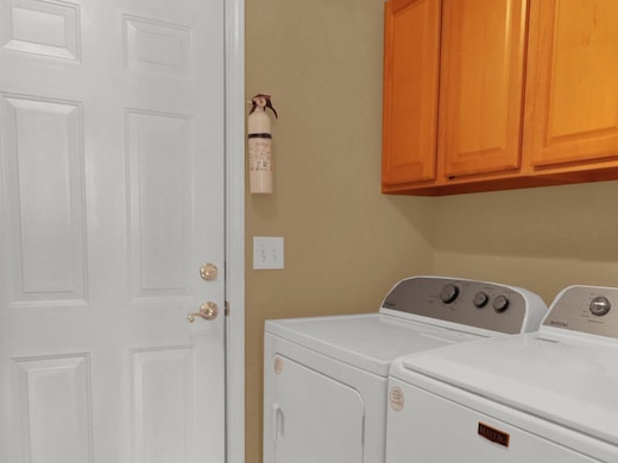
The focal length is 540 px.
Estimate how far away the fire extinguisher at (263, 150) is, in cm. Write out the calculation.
Endpoints: (263, 93), (257, 195)
Actual size ≈ 36.4 cm
Apparent size = √((263 − 257)² + (195 − 93)²) = 102 px
Distance from the camera = focal length × actual size / apparent size = 540 × 36.4 / 102 = 192.7 cm
